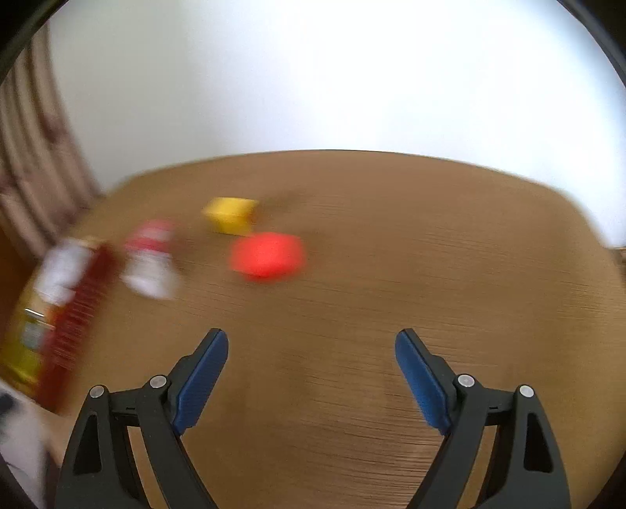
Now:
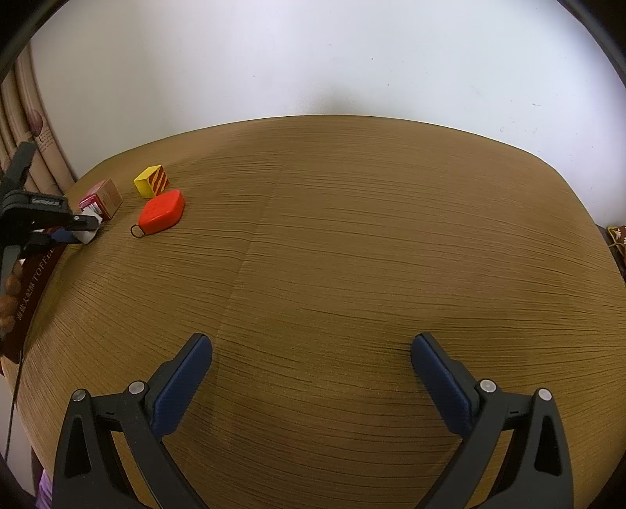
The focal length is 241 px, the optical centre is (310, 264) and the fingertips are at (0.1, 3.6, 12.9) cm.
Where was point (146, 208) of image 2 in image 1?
[246, 251]
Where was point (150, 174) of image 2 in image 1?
[248, 211]
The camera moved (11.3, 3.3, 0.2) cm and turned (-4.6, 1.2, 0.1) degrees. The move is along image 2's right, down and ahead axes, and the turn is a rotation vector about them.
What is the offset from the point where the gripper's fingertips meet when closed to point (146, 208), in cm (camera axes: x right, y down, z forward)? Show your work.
In image 1: (246, 251)
Lens distortion: too large to triangulate
Depth ~ 19.8 cm
Right of the camera ~ -16.7 cm
Down from the camera ~ -5.7 cm
From the fingertips = (right, down, depth) - fingertips = (-16.7, -5.7, 19.8) - (0.1, 3.6, 12.9) = (-16.8, -9.3, 6.9) cm
If I closed now, would that point be between the fingertips? no
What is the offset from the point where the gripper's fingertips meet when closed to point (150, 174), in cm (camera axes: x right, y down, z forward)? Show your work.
In image 1: (248, 211)
Lens distortion: too large to triangulate
Depth ~ 22.1 cm
Right of the camera ~ -18.7 cm
Down from the camera ~ -10.5 cm
From the fingertips = (right, down, depth) - fingertips = (-18.7, -10.5, 22.1) - (0.1, 3.6, 12.9) = (-18.8, -14.1, 9.2) cm
If I closed now, would that point be between the fingertips? no
